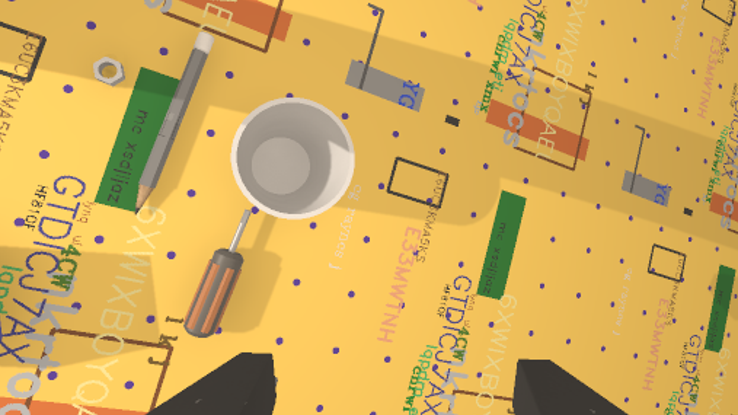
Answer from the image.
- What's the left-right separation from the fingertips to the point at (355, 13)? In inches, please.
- left by 1.4in
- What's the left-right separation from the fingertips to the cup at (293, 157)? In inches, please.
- left by 3.2in
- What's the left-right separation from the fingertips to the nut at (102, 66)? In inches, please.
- left by 7.9in
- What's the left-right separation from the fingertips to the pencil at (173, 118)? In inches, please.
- left by 6.2in
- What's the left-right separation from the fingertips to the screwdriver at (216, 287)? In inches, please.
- left by 4.9in
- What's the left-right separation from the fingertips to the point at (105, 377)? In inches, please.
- left by 7.8in
